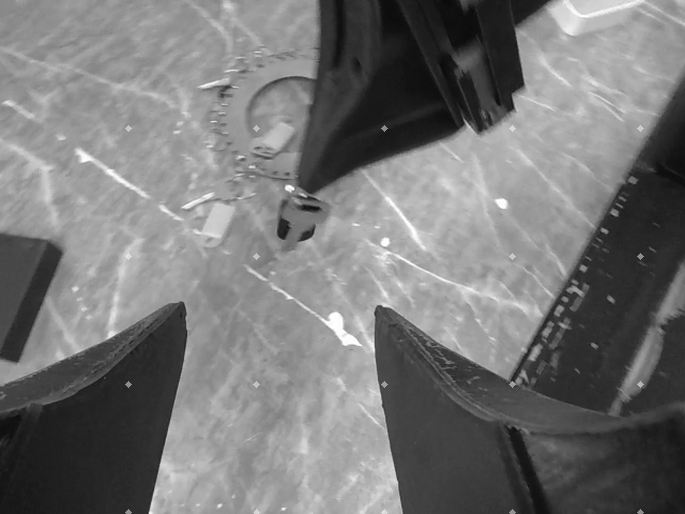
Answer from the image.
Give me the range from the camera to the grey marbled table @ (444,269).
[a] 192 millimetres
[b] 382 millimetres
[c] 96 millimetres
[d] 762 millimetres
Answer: b
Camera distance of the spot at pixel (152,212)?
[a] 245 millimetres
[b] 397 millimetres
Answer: b
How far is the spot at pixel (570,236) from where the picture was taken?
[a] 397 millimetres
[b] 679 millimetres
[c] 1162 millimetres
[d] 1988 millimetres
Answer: a
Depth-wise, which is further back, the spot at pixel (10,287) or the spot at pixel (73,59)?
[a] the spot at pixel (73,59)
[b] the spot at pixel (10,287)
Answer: a
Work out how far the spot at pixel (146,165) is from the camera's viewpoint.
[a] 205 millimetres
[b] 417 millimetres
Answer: b
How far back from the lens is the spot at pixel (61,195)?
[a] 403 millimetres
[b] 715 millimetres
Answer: a
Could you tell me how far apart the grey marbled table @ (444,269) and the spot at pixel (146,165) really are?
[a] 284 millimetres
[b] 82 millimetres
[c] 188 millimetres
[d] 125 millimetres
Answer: a
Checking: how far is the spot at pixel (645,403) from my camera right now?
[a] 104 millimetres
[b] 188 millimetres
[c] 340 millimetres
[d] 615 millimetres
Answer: c
